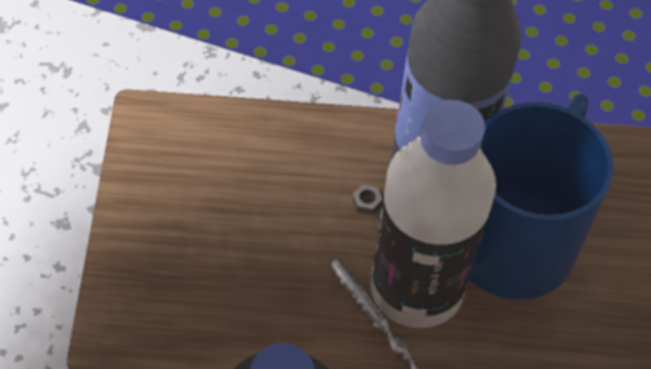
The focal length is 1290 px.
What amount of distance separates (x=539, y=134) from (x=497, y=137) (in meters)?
0.025

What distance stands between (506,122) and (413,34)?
82mm

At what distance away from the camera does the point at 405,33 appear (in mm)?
1951

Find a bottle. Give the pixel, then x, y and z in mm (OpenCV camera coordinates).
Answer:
[432,218], at (55, 17, 664)

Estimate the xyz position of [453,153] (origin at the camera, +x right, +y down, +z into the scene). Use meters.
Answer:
(0.062, -0.015, 0.632)

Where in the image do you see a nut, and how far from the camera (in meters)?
(366, 192), 0.811 meters

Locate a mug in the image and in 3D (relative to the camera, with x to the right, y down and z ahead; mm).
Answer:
(542, 180), at (133, -2, 798)

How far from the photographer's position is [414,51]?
0.707 m

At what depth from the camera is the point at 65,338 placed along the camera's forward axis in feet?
2.485

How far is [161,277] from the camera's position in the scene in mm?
778

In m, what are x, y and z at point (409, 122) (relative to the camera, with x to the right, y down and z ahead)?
(0.049, -0.036, 0.755)

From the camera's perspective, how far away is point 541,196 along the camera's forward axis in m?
0.812

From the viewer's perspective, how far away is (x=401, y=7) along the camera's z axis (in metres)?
1.976

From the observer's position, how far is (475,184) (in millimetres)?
659

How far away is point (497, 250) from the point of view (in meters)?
0.740
